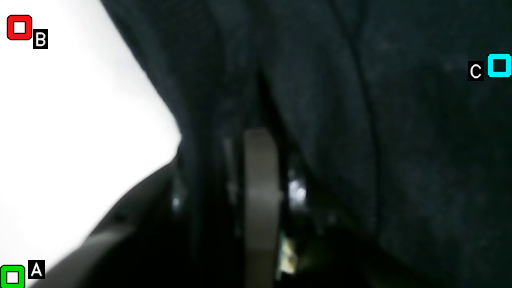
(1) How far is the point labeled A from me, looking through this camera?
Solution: 16.1 cm
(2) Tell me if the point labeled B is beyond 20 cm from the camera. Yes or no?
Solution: no
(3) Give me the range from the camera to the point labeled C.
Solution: 14.4 cm
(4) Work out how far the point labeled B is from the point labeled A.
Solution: 10.2 cm
